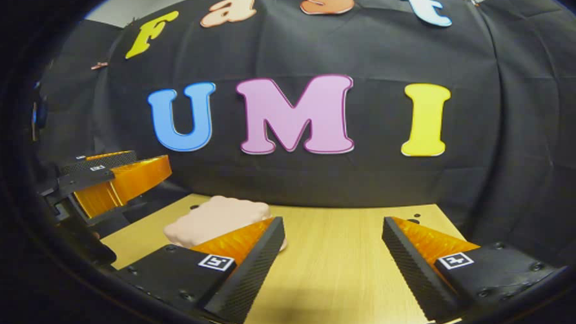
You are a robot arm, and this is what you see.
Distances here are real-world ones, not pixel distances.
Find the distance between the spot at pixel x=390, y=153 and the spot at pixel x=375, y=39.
~42.3 cm
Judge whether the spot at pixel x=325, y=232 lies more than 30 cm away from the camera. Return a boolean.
true
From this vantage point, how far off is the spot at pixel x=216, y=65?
~56.0 cm
